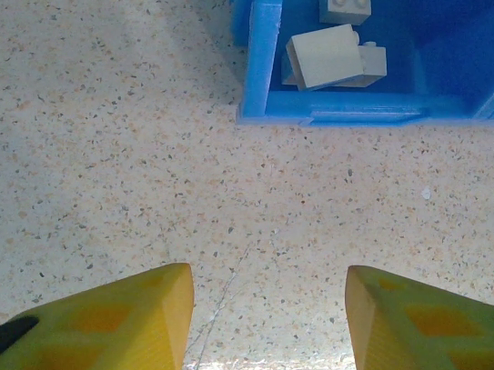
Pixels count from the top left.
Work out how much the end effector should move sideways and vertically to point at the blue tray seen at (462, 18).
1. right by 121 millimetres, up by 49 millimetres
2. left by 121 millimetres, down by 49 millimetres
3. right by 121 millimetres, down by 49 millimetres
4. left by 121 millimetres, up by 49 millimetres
1.
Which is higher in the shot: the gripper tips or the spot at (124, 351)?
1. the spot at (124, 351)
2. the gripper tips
2.
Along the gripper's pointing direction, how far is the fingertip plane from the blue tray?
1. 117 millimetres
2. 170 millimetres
2.
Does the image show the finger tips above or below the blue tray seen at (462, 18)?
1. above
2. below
2.
